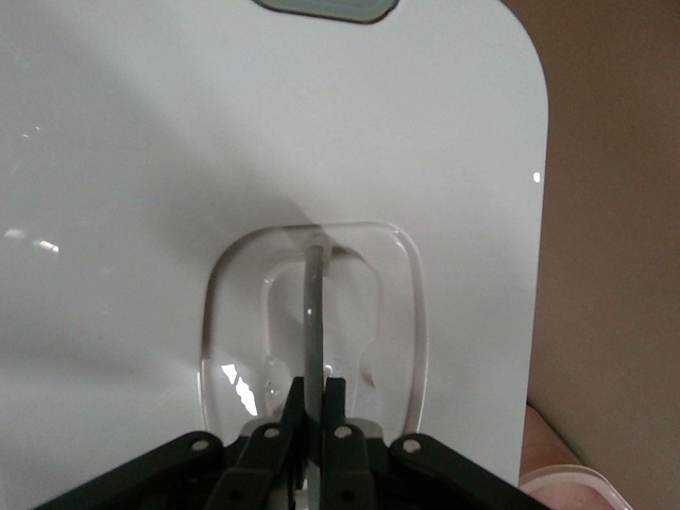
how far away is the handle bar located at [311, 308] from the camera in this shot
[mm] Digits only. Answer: 146
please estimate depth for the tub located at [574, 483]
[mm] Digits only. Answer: 373
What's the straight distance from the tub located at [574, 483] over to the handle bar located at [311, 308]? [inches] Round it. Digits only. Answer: 15
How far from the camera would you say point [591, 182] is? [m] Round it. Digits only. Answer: 0.43
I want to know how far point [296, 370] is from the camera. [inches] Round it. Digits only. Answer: 6
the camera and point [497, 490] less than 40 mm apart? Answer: No
